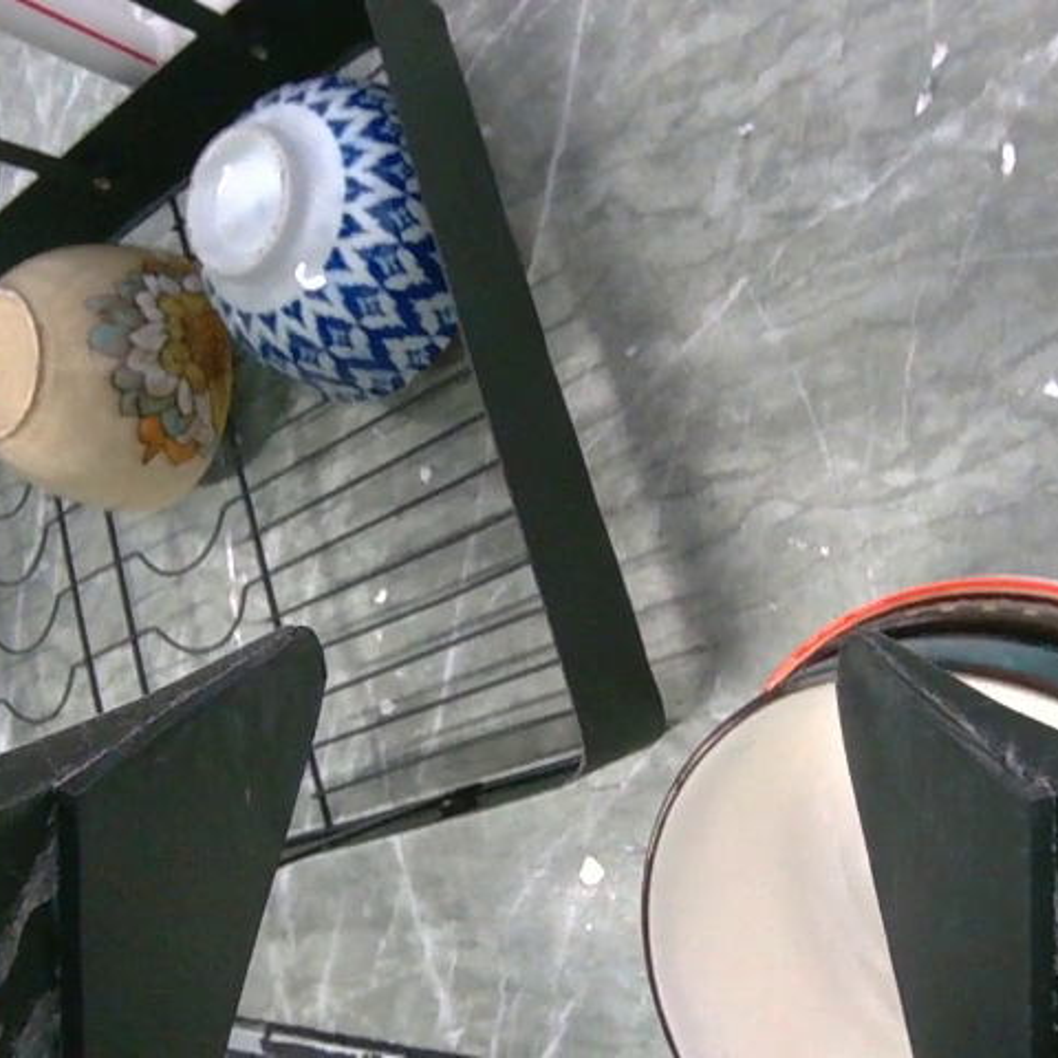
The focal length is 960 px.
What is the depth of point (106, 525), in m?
0.46
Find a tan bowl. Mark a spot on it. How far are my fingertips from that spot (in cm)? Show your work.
Where the fingertips would meet: pixel (577, 645), depth ≈ 14.9 cm
Tan bowl: pixel (93, 347), depth ≈ 35.4 cm
Ahead = object depth − fingertip depth = 35.4 − 14.9 = 20.5 cm
Right of the fingertips ≈ -18.8 cm
Down from the fingertips ≈ -8.5 cm
Total distance = √(ahead² + right² + down²) = √(20.5² + (-18.8)² + (-8.5)²) = 29.1 cm
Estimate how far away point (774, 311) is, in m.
0.30
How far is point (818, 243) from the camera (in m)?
0.30
